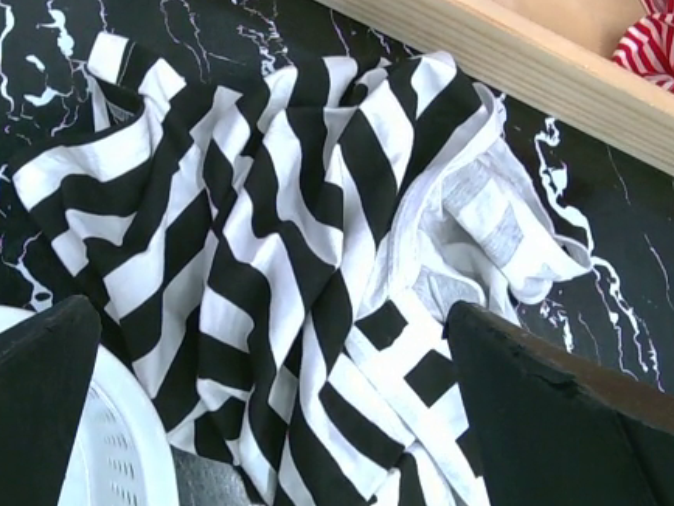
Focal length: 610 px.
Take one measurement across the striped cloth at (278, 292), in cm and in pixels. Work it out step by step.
Real span ≈ 21.8 cm
Edges: (228, 462), (349, 57)
Span in the image = √((349 - 228)² + (462 - 57)²) = 423 px
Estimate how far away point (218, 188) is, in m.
0.293
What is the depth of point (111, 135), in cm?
25.7
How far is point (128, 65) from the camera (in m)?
0.310
